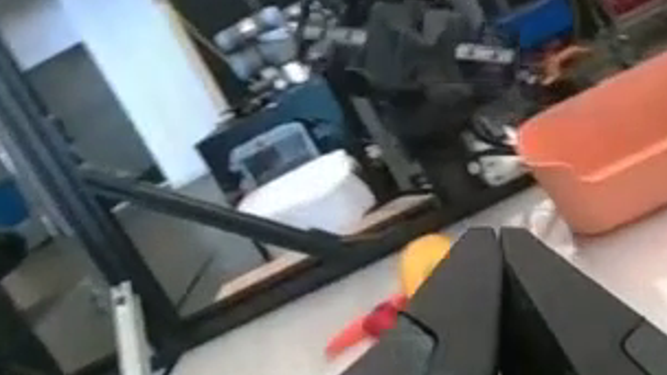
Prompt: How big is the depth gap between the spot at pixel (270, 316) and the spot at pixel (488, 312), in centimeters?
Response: 72.2 cm.

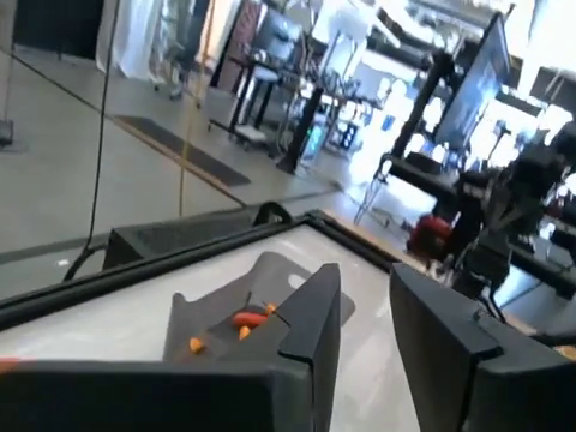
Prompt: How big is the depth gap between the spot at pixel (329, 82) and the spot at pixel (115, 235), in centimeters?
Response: 340.0 cm.

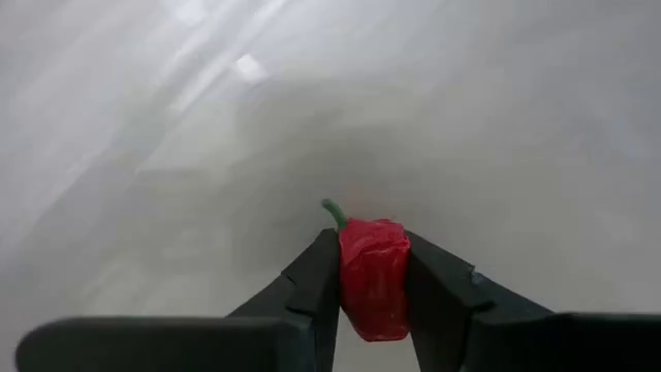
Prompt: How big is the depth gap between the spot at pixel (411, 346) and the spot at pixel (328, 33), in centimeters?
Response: 2.8 cm.

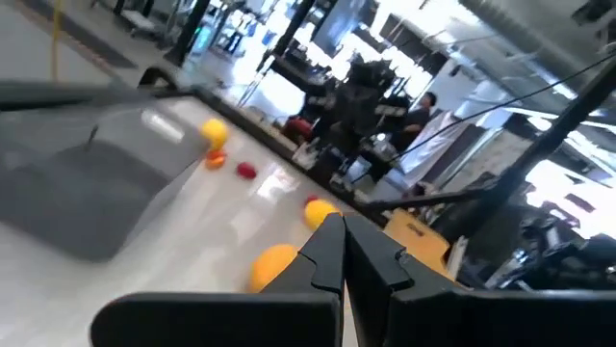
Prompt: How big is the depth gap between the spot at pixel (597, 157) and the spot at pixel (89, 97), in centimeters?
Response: 301.6 cm.

